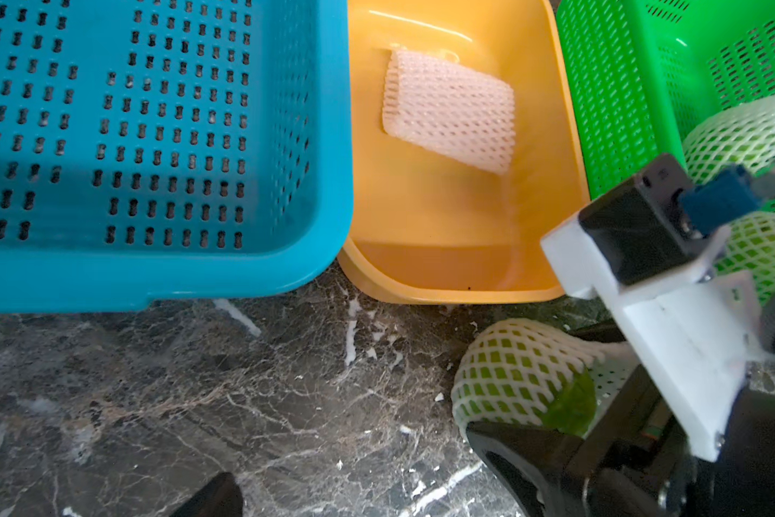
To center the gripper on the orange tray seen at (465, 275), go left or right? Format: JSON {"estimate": "right"}
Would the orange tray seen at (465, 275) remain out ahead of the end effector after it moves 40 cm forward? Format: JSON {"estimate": false}
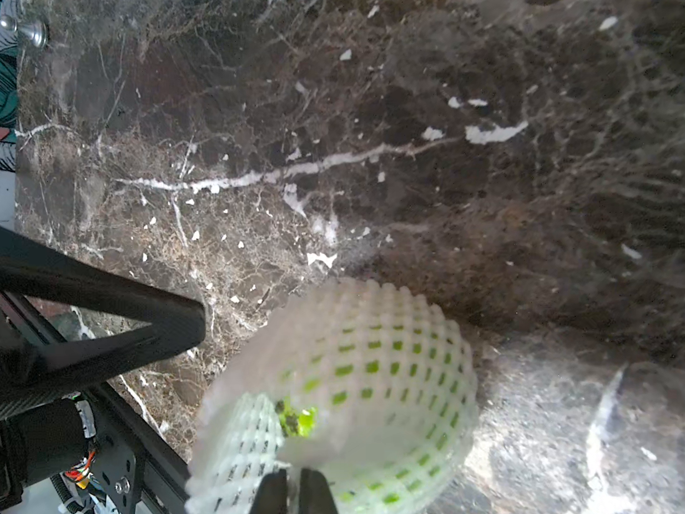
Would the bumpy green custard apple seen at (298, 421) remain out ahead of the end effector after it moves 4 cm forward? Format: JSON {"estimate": false}
